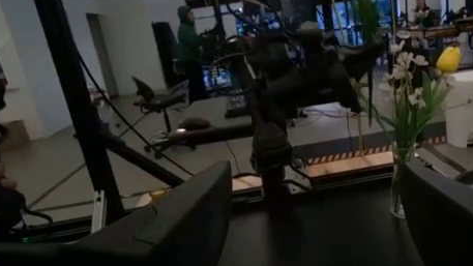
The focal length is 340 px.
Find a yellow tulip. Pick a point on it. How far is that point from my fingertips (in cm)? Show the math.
Where the fingertips would meet: at (319, 174), depth ≈ 10.9 cm
Yellow tulip: at (448, 59), depth ≈ 59.5 cm
Ahead = object depth - fingertip depth = 59.5 - 10.9 = 48.6 cm
Right of the fingertips ≈ 27.8 cm
Down from the fingertips ≈ -12.2 cm
Straight-line distance = √(ahead² + right² + down²) = √(48.6² + 27.8² + (-12.2)²) = 57.3 cm
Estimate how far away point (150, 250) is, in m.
0.056
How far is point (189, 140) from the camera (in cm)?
121.5
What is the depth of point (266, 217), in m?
0.719
